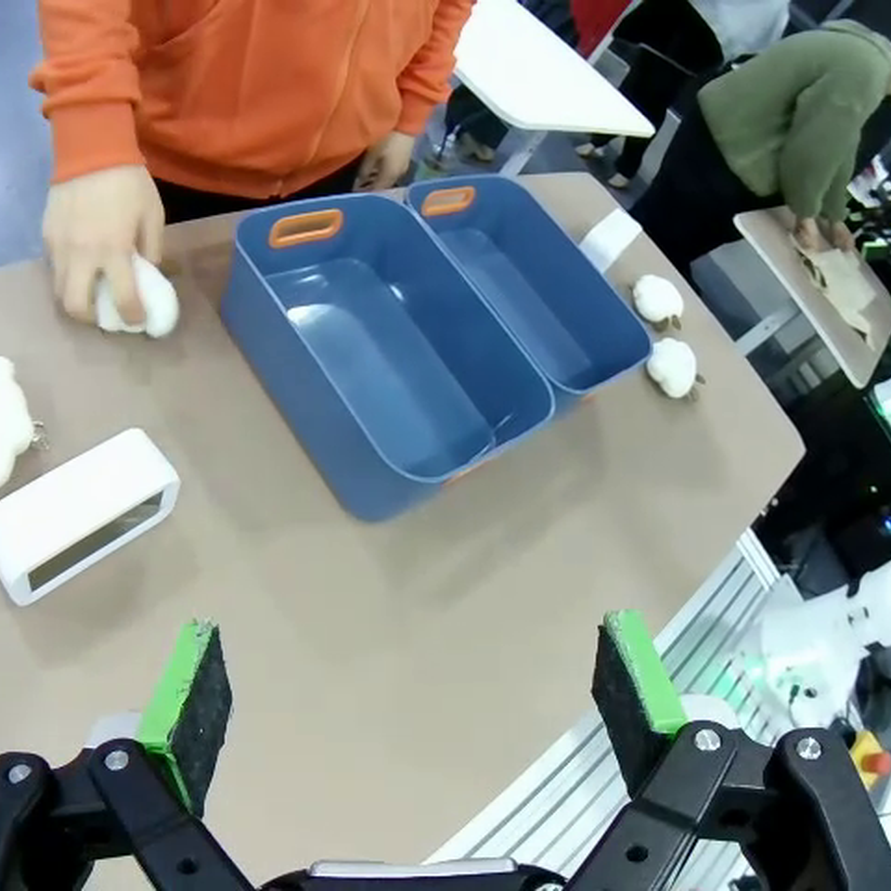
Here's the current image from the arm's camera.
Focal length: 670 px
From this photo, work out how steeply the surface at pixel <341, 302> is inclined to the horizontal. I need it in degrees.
3

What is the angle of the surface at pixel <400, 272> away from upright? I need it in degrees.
4

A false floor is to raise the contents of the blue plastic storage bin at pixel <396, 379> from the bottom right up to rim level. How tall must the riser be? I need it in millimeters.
86

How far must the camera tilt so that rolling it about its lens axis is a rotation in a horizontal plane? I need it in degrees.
42

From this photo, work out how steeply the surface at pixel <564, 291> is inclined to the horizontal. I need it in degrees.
87

